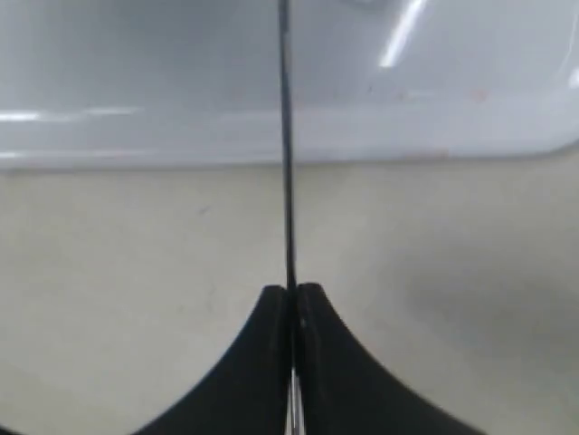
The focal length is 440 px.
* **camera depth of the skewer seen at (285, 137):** 16.5 centimetres
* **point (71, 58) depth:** 15.9 centimetres
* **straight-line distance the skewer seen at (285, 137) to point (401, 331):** 10.2 centimetres
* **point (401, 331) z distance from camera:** 19.9 centimetres
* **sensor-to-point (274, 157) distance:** 16.9 centimetres
